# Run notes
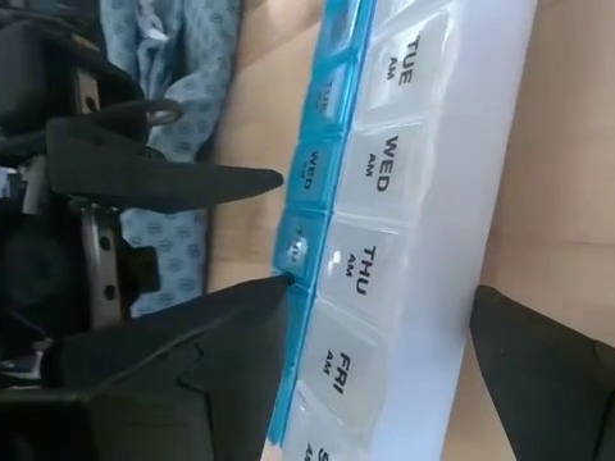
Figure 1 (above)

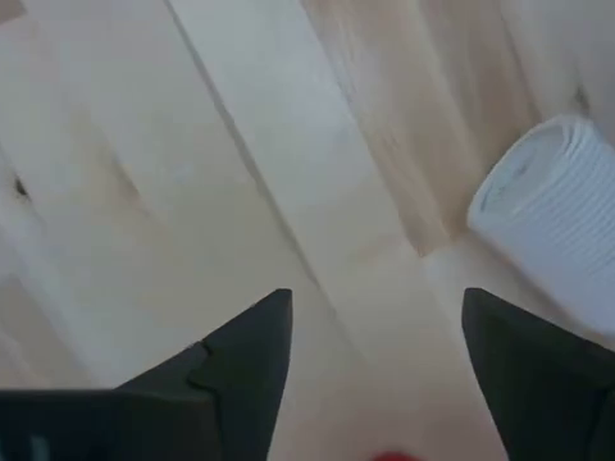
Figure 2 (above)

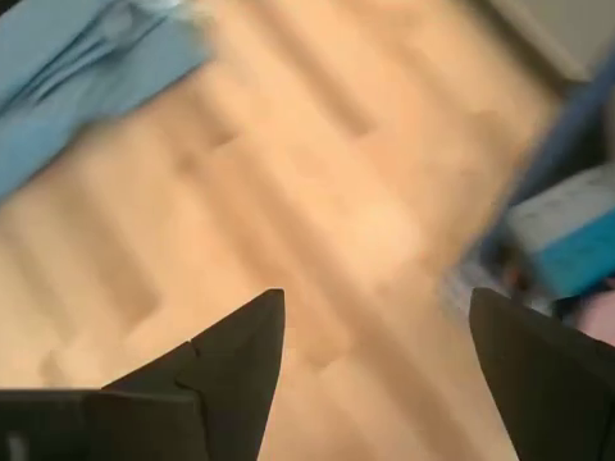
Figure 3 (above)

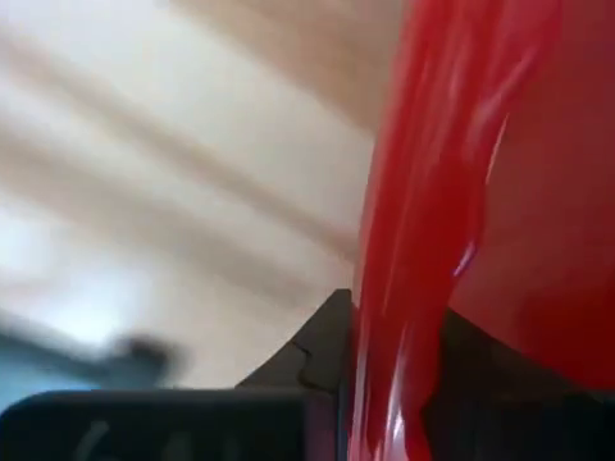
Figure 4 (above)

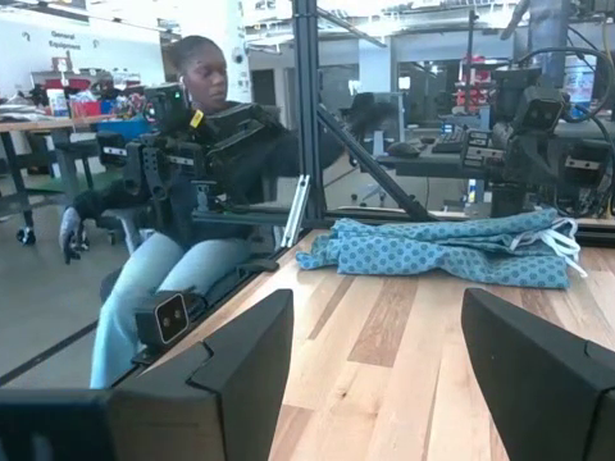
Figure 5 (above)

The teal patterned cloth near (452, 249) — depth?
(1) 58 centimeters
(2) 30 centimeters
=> 1
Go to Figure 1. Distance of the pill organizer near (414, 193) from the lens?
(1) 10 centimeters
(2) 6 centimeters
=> 1
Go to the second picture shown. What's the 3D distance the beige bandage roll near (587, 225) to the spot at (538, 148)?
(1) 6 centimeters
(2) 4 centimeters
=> 2
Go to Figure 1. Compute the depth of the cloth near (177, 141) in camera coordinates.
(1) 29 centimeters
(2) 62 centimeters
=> 1
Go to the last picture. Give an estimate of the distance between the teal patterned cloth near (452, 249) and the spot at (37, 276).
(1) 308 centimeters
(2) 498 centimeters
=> 1
